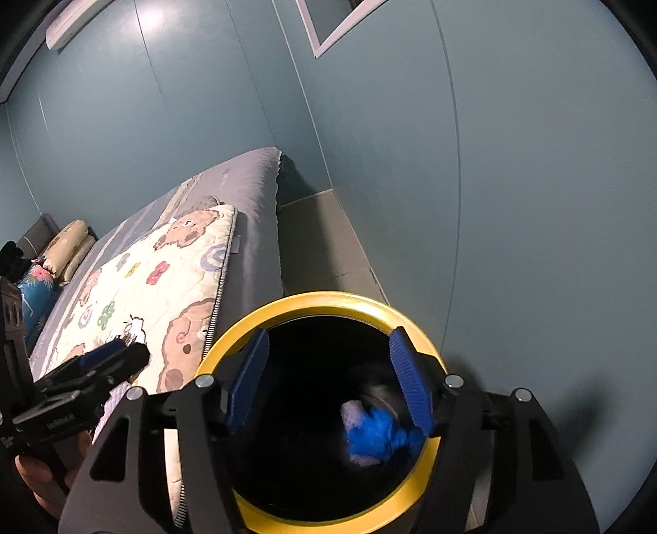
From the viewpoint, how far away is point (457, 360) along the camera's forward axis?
36.9 cm

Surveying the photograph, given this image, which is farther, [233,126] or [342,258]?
[233,126]

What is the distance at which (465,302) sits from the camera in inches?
11.73

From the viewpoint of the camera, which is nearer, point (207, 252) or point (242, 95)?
point (207, 252)

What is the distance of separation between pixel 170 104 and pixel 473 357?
1.915 m

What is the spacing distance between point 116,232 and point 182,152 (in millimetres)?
772

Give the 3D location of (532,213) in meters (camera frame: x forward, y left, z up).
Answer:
(0.136, -0.146, 0.039)

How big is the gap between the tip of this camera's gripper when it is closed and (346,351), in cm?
19.8

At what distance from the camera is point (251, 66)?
1.130 m

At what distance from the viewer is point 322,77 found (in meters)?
0.660

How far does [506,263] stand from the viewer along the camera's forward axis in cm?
18.9

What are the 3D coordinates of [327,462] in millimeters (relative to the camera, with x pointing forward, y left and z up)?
(319, 4, -318)

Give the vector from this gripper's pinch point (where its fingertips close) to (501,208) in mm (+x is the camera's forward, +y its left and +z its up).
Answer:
(44, -143, 86)

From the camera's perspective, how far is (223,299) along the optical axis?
0.427 m

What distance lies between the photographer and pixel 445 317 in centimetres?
38.4

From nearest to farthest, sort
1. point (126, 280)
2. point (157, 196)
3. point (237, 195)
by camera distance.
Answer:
point (126, 280), point (237, 195), point (157, 196)

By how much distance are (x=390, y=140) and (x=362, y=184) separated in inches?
14.58

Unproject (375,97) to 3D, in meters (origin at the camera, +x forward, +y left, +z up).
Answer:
(0.350, -0.076, 0.285)

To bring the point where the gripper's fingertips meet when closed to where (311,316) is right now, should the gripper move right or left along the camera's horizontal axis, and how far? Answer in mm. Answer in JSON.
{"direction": "left", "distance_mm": 24}

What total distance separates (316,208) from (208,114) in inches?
38.55

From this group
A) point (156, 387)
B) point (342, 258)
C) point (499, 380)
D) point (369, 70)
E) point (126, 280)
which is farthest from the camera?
point (342, 258)

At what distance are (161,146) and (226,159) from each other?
0.505 m

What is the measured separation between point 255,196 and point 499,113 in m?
0.834

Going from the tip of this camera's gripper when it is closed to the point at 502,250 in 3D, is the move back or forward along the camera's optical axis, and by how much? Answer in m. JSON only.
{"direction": "forward", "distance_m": 0.060}

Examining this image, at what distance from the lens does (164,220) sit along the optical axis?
0.995 metres

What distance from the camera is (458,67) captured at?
0.140m
